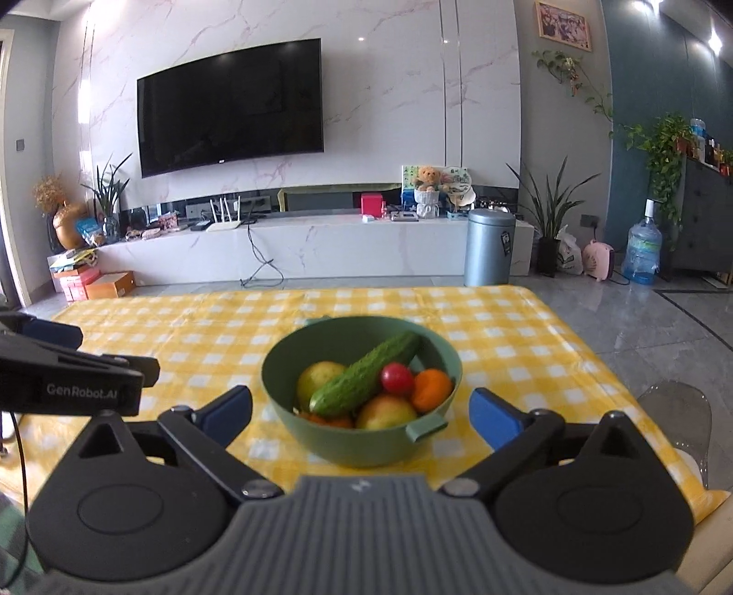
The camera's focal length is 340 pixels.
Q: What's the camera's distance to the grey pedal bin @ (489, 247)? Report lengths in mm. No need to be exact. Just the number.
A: 1595
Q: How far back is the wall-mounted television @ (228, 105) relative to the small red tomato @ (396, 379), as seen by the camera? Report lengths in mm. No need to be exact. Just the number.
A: 1308
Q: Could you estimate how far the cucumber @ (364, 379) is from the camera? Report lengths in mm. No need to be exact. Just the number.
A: 315
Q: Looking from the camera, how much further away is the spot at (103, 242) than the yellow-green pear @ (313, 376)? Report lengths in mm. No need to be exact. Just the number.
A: 1515
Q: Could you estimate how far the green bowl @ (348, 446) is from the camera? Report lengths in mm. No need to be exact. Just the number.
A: 266
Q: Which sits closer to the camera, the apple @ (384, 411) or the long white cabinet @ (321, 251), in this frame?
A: apple
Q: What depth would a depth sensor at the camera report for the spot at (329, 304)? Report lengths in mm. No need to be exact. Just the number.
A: 646
